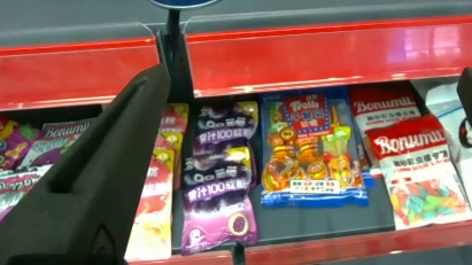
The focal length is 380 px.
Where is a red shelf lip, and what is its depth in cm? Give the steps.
Pixel: (373, 51)
Opposite edges: (420, 19), (425, 77)
Size in pixels = √((425 − 420)² + (77 − 19)²) = 58 px
True size ≈ 3.9 cm
Distance = focal length × true size ÷ size in pixels = 380 × 3.9 ÷ 58 = 25.6 cm
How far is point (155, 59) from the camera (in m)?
0.234
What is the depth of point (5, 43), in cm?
23.0
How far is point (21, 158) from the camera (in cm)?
63.4
